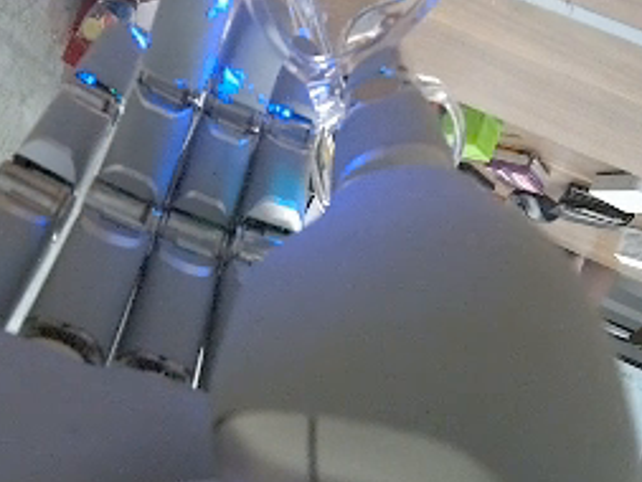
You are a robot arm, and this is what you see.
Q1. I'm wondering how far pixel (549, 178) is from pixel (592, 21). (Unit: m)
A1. about 0.536 metres

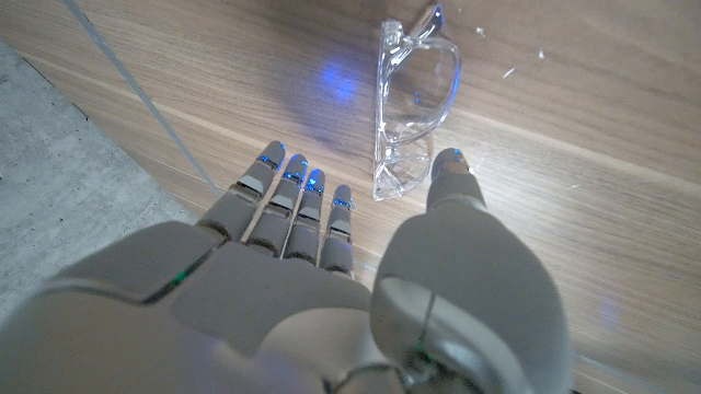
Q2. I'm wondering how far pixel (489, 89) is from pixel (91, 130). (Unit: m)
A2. about 0.621 metres

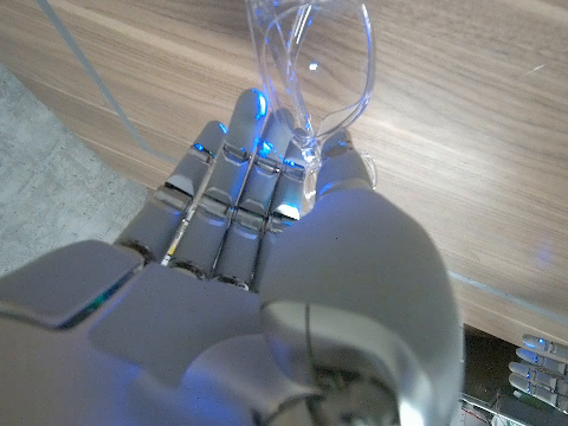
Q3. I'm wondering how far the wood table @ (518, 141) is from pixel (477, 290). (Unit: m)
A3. about 0.364 metres

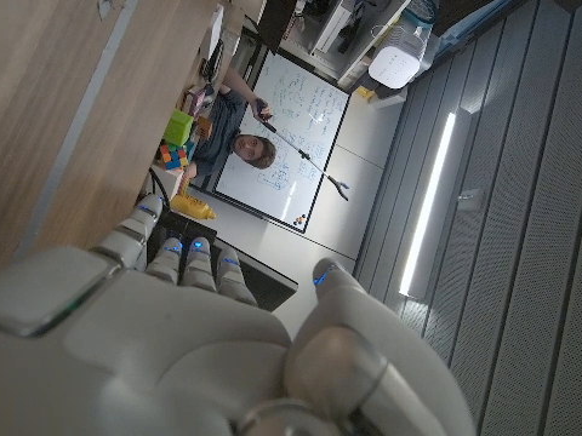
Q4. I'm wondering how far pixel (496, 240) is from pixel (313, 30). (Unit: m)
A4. about 1.858 metres

